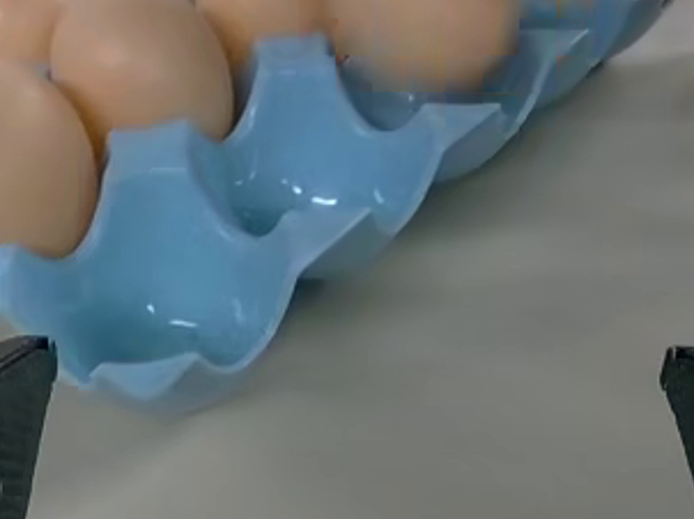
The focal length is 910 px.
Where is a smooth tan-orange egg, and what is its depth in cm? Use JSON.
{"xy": [139, 58], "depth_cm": 19.1}
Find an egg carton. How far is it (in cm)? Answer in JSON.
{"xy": [168, 301], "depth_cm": 17.8}
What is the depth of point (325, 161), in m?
0.195
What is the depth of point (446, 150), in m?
0.187
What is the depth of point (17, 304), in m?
0.165
